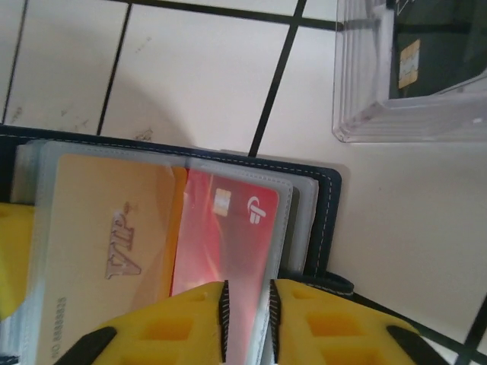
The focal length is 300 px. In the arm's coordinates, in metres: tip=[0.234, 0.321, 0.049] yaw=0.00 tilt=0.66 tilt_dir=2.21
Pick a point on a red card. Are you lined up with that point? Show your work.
Red card: at (229, 229)
Where the gripper would land if lowered straight down: (276, 277)
Offset right in the image: about -0.021 m
Offset up in the image: about 0.018 m
Image right, in the arm's axes = (cos(yaw), sin(yaw)) = (cos(0.00), sin(0.00)) = (1.000, 0.000)
Image up, in the arm's axes = (-sin(yaw), cos(yaw)) = (0.000, 1.000)
Move = offset right * image right + offset up * image up = -0.021 * (1.000, 0.000) + 0.018 * (0.000, 1.000) = (-0.021, 0.018) m
Goal = tip + move = (0.234, 0.321) + (-0.021, 0.018) = (0.213, 0.339) m
Distance to move = sqrt((-0.021)^2 + 0.018^2) = 0.028 m
Lined up (within 0.02 m)? 0.028 >= 0.02, so no
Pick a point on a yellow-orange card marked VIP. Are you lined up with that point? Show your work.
Yellow-orange card marked VIP: at (115, 251)
Where the gripper would land if lowered straight down: (276, 277)
Offset right in the image: about -0.064 m
Offset up in the image: about 0.009 m
Image right, in the arm's axes = (cos(yaw), sin(yaw)) = (cos(0.00), sin(0.00)) = (1.000, 0.000)
Image up, in the arm's axes = (-sin(yaw), cos(yaw)) = (0.000, 1.000)
Move = offset right * image right + offset up * image up = -0.064 * (1.000, 0.000) + 0.009 * (0.000, 1.000) = (-0.064, 0.009) m
Goal = tip + move = (0.234, 0.321) + (-0.064, 0.009) = (0.170, 0.330) m
Distance to move = sqrt((-0.064)^2 + 0.009^2) = 0.065 m
Lined up (within 0.02 m)? 0.065 >= 0.02, so no
